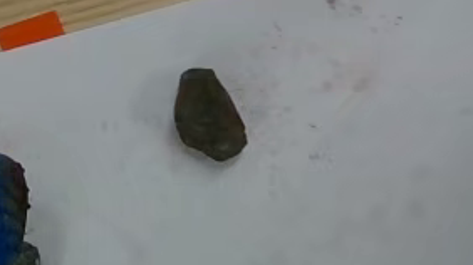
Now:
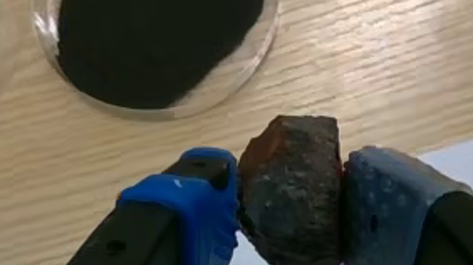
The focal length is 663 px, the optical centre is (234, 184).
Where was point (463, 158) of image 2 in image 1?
[229, 7]
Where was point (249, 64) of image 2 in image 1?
out of view
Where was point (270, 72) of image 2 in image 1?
out of view
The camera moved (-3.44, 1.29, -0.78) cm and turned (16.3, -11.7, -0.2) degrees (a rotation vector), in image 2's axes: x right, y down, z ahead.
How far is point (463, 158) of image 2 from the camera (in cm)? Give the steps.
In image 1: (229, 7)
Lens distortion: small
With the camera's turn undone = (229, 7) rotated by (-16.3, 11.7, 0.2) degrees = (365, 199)
Parallax in x = 365 − 463 = -98 px
Pixels from centre = 365 − 234 = 131 px
Depth = (focal length × move right − pixels from centre × move ahead) ÷ parallax = (663 × (-3.44) − 131 × (-0.78)) ÷ (-98) = (-2280.72 − (-102.18)) ÷ (-98) = -2178.54 ÷ (-98) = 22.2 cm
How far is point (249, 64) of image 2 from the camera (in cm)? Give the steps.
In image 1: out of view, so can't triangulate
Depth by eye ≈ 23.5 cm
